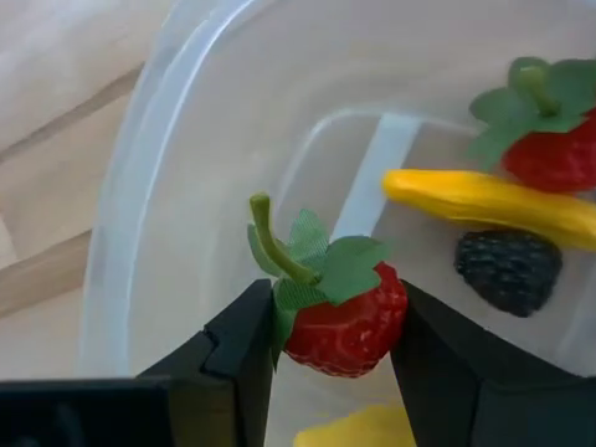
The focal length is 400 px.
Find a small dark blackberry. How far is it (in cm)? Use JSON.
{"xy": [508, 261], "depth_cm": 11.9}
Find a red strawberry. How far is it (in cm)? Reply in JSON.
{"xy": [345, 334], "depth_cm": 8.9}
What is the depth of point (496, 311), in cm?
14.2
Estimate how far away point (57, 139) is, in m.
0.186
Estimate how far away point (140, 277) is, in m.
0.180
